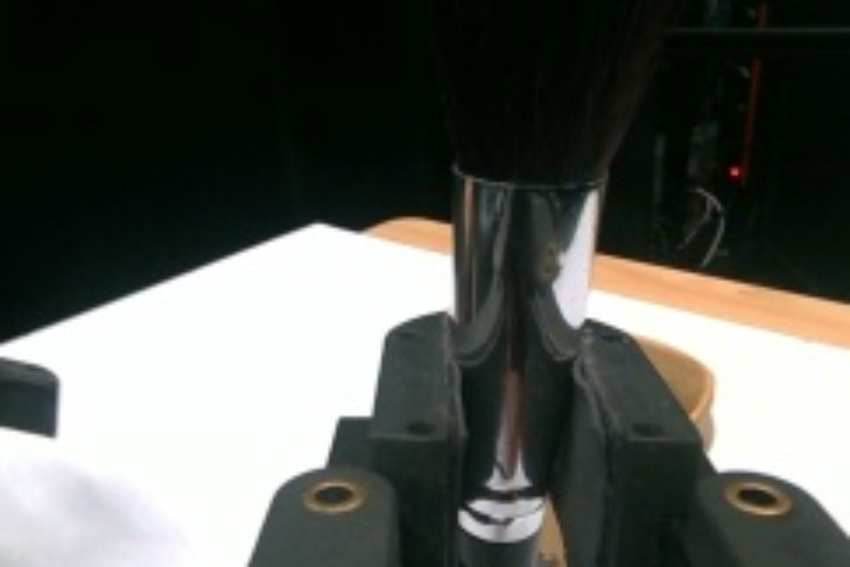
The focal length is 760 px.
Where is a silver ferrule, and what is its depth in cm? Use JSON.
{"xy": [522, 225], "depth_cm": 8.3}
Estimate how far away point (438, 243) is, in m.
0.622
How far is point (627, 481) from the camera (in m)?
0.077
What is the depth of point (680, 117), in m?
1.785
